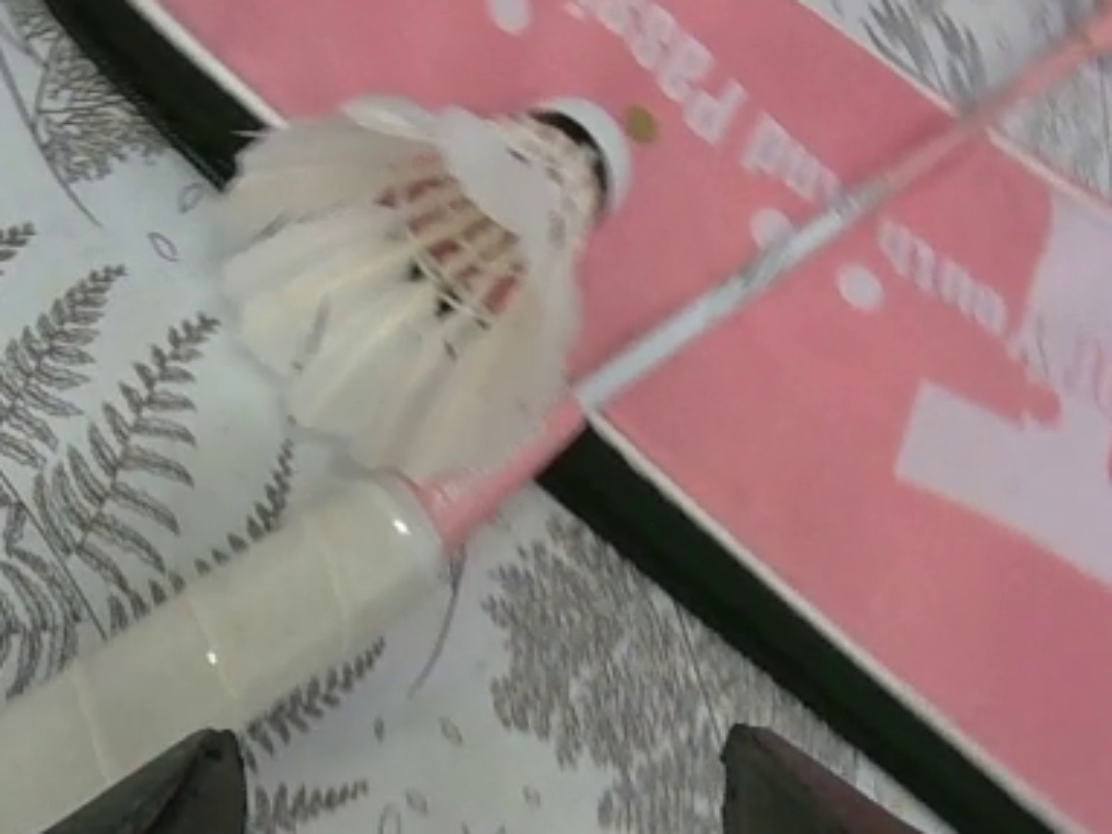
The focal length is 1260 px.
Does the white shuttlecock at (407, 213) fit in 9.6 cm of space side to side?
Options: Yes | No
Yes
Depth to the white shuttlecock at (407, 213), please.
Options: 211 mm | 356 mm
211 mm
